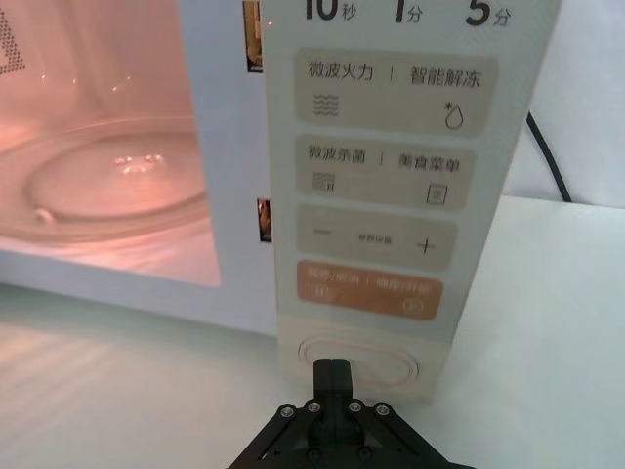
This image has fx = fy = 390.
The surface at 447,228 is 12 centimetres above the tabletop.
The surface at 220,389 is 0 centimetres above the tabletop.
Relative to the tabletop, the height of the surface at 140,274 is 5 centimetres.
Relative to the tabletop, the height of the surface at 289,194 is 13 centimetres.
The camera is 20 centimetres above the tabletop.
